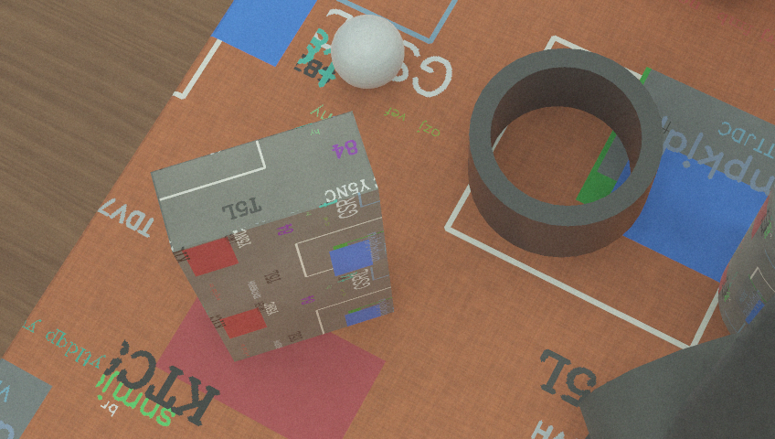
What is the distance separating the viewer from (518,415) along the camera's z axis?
711 millimetres

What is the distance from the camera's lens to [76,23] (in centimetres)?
185.7

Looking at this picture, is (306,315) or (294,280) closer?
(294,280)

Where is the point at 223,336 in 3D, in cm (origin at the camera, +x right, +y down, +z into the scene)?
(-7.9, 5.6, 68.1)

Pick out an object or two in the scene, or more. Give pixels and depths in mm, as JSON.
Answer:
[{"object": "box", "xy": [281, 235], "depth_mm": 582}, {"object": "ball", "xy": [367, 51], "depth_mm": 743}]

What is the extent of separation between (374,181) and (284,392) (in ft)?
0.62

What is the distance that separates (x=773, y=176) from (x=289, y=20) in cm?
27.8

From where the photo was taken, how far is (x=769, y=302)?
16.85 inches

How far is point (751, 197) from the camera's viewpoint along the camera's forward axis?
746 mm

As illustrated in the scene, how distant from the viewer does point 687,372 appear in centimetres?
56.2

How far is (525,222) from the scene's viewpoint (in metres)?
0.70

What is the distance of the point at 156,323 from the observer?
73.5 cm

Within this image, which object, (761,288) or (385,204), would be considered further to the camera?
(385,204)

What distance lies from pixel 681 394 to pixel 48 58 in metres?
1.42

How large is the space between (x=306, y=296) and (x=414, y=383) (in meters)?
0.09

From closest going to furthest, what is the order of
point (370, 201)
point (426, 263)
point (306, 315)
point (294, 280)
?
point (370, 201)
point (294, 280)
point (306, 315)
point (426, 263)

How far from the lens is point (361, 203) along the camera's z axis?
0.58 meters

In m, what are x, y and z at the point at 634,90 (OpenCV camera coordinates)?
(0.126, -0.066, 0.717)
